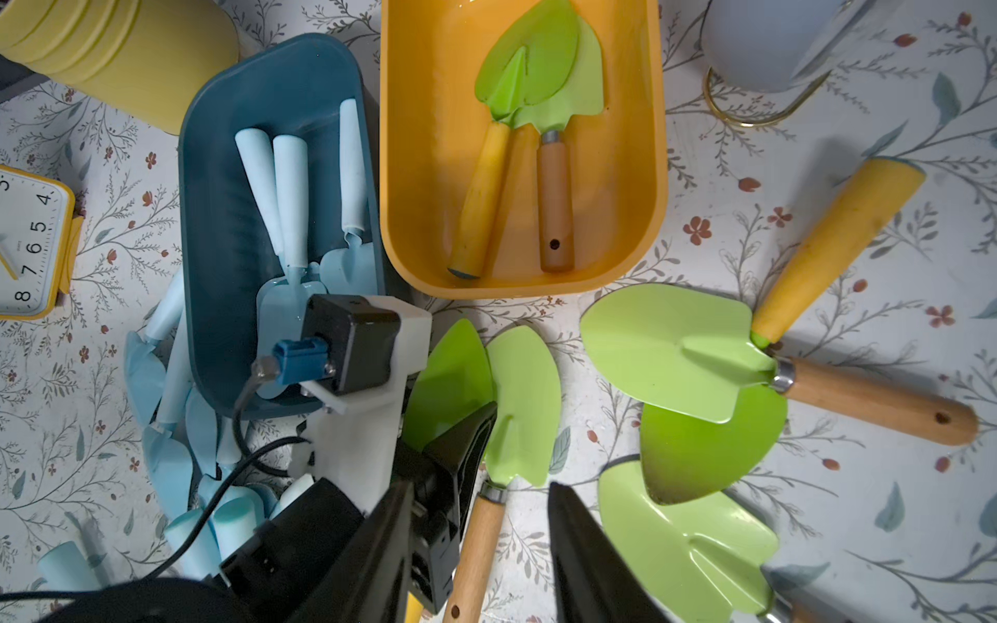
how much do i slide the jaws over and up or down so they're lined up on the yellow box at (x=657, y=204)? right 8.6 cm / up 5.2 cm
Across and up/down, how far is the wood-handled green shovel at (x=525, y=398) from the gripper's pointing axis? right 2.7 cm / down 7.7 cm
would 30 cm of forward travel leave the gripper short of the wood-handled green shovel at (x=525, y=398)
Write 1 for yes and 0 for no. 0
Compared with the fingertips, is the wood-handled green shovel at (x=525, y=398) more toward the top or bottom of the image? top
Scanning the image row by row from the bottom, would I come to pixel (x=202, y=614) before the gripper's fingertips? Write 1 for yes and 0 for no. 1
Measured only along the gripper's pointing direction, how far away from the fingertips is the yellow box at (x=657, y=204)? 11.8 cm
